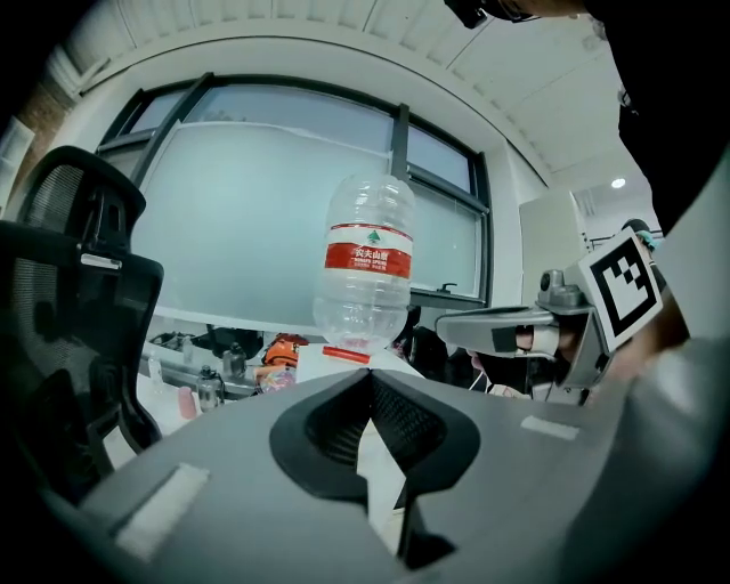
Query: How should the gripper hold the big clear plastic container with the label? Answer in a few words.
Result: Gently, so its thin plastic isn't crushed.
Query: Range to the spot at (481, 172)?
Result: About 49.1 inches.
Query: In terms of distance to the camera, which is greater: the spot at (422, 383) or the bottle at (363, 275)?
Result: The bottle at (363, 275).
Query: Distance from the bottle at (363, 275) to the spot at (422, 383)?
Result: About 10.2 inches.
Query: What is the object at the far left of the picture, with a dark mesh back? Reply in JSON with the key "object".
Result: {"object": "office chair"}
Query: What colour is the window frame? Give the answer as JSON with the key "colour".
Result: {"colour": "black"}
